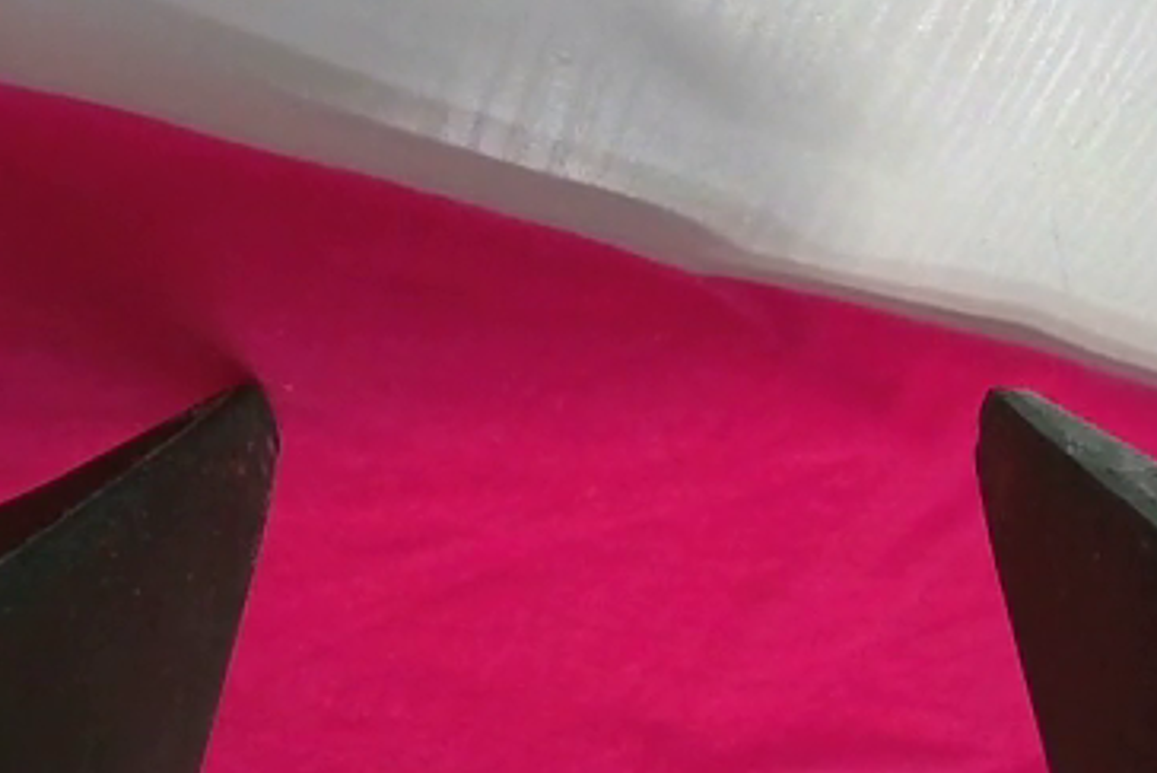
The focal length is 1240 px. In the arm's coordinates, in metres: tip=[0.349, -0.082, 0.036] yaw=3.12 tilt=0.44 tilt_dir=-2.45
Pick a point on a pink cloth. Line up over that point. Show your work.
Pink cloth: pixel (627, 701)
Where the gripper would land: (569, 339)
Error right in the picture ~ 0.008 m
Error up in the picture ~ -0.078 m
Picture right, in the arm's axes = (cos(yaw), sin(yaw)) = (cos(3.12), sin(3.12)) = (-1.000, 0.022)
Picture up, in the arm's axes = (-sin(yaw), cos(yaw)) = (-0.022, -1.000)
Move = error right * picture right + error up * picture up = 0.008 * (-1.000, 0.022) + (-0.078) * (-0.022, -1.000) = (-0.006, 0.078) m
Goal = tip + move = (0.349, -0.082) + (-0.006, 0.078) = (0.343, -0.004) m
Length of the move = sqrt((-0.006)**2 + 0.078**2) = 0.078 m
Lined up before moving (within 0.02 m)? 0.078 >= 0.02, so no
